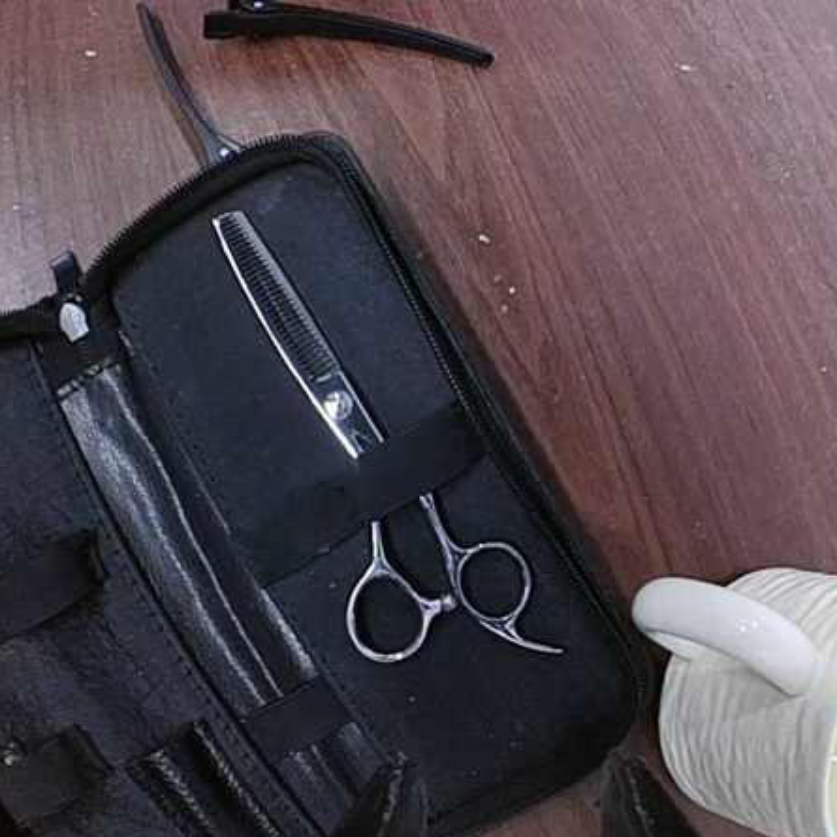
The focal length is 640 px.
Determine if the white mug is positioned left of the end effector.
No.
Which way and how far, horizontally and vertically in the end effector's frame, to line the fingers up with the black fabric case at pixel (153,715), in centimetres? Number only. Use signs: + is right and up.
-10.4, -4.7
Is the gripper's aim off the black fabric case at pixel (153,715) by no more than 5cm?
No.
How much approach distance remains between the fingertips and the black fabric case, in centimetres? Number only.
4.8
